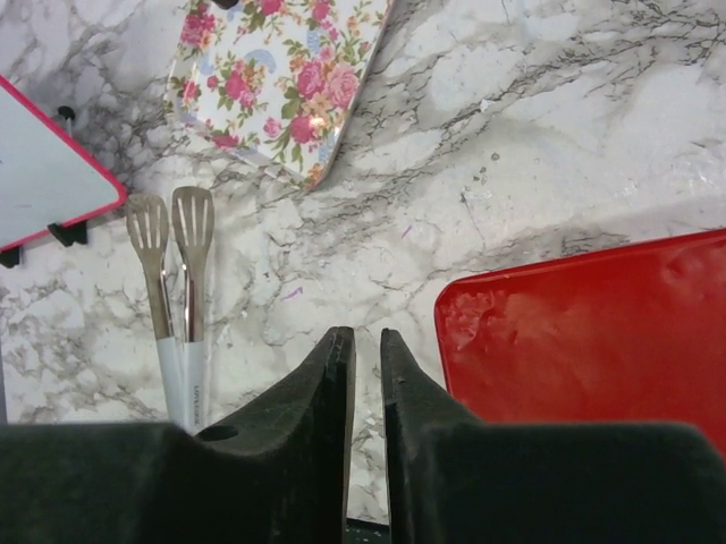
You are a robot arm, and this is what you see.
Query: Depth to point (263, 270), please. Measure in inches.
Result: 17.7
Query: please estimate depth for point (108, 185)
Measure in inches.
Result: 19.3
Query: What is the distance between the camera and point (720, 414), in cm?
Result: 21.7
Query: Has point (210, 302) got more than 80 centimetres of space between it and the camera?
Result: No
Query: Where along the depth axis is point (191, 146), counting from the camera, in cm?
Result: 49.4
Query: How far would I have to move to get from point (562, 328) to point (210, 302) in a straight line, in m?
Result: 0.345
